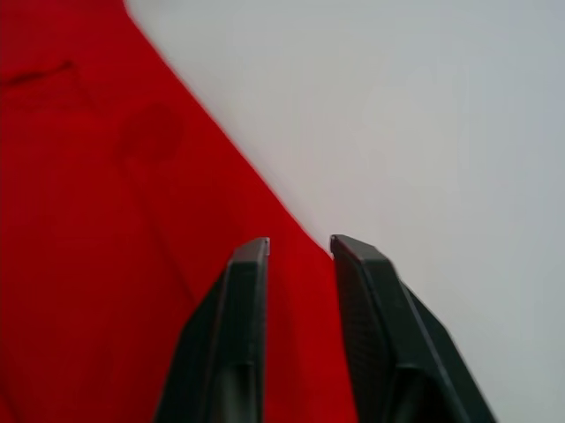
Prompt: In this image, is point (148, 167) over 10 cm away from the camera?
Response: Yes.

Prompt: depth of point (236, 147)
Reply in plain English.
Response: About 20.2 cm.

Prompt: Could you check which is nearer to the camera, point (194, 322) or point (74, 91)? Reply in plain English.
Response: Point (194, 322) is the nearer one.

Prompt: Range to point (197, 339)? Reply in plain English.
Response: I'd estimate 6.3 cm.

